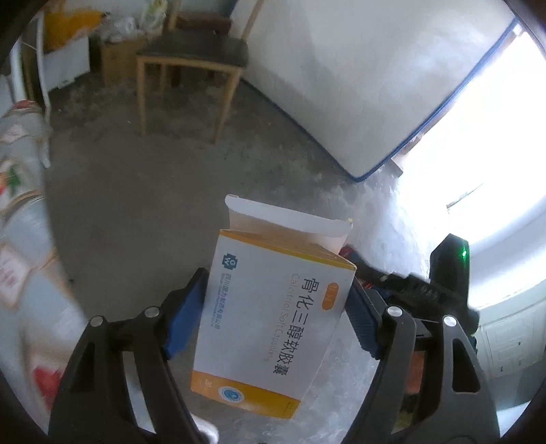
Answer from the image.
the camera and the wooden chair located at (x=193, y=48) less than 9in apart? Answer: nope
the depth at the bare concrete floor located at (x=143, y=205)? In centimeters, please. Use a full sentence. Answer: The bare concrete floor located at (x=143, y=205) lies at roughly 62.5cm from the camera.
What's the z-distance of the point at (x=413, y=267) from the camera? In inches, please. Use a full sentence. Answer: From the viewpoint of this photo, the point at (x=413, y=267) is 40.8in away.
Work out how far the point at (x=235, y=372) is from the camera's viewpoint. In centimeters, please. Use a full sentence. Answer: The range from the camera to the point at (x=235, y=372) is 8.9cm.
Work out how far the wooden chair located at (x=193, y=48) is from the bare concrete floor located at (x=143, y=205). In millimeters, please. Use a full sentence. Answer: Measured in 3D, the distance from the wooden chair located at (x=193, y=48) to the bare concrete floor located at (x=143, y=205) is 580mm.
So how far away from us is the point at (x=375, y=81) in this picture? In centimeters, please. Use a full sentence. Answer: The distance from the camera to the point at (x=375, y=81) is 77.7cm.
